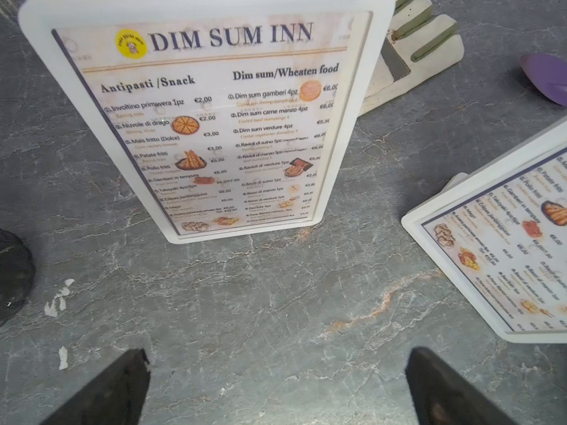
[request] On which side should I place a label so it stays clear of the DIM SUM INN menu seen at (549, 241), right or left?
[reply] left
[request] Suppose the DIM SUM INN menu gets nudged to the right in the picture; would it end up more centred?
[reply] no
